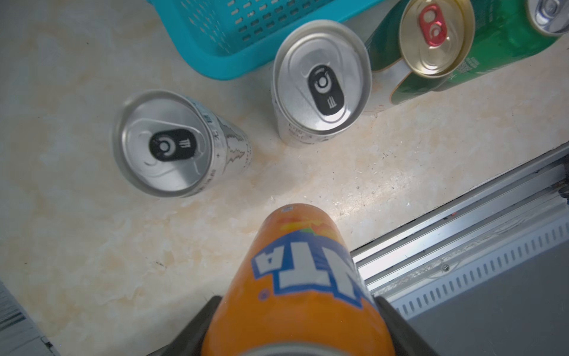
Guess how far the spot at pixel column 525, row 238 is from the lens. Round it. Looks like 11in.
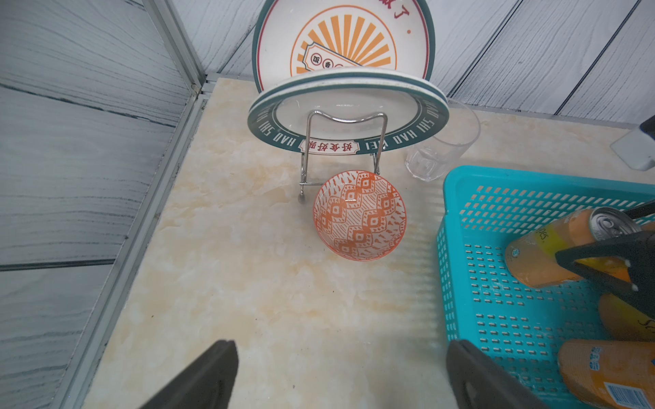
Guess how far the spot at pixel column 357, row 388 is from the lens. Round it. Looks like 10in.
